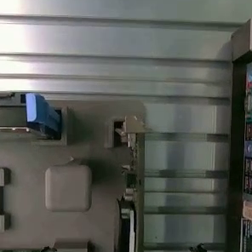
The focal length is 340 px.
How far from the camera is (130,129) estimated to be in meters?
0.234

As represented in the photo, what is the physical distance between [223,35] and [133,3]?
101mm

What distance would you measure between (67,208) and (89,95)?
0.175 meters

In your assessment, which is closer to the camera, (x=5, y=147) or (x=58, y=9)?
(x=5, y=147)

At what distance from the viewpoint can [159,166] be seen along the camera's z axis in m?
0.361

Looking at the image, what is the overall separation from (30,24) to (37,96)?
7.74 inches

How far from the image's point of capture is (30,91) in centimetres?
35.6

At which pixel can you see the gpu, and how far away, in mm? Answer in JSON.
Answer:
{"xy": [126, 249], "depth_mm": 273}

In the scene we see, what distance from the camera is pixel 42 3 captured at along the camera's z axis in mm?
363

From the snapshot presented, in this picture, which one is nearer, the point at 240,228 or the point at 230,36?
the point at 240,228

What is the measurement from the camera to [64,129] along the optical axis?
0.313 metres

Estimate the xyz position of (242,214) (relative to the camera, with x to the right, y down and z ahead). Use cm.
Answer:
(12.1, 9.2, 34.8)

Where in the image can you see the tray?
[68,148]

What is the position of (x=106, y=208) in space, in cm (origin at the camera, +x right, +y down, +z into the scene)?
(-2.1, 8.8, 34.8)

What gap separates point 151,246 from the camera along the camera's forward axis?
0.355m

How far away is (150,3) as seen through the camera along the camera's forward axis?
0.371 m

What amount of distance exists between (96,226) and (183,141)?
0.130 metres

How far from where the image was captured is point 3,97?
0.661 ft
